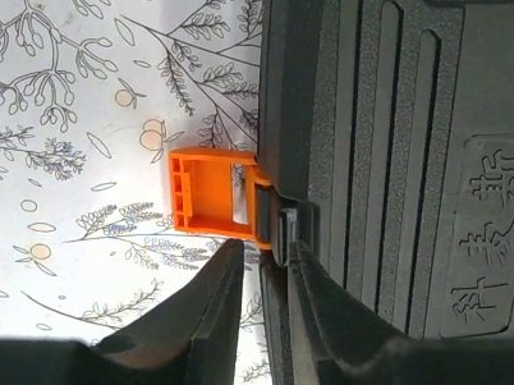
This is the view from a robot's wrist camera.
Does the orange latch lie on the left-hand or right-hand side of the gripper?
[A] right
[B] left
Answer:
B
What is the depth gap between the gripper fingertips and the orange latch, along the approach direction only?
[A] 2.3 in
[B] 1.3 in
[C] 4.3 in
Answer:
A
